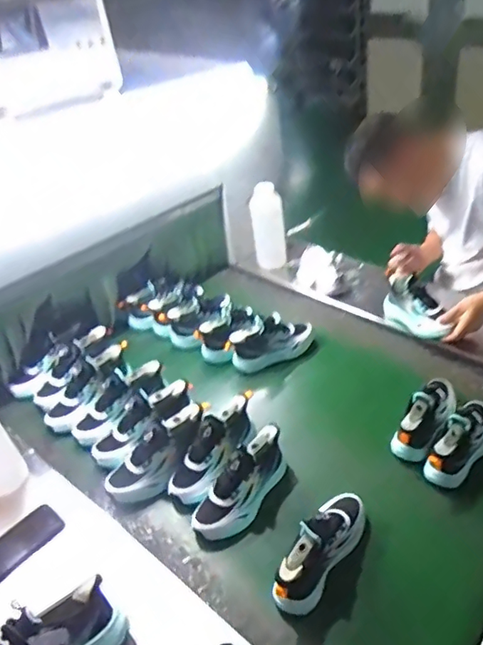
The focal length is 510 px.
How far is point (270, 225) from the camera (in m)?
1.464
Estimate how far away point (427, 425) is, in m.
1.003
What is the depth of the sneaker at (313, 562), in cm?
84.2
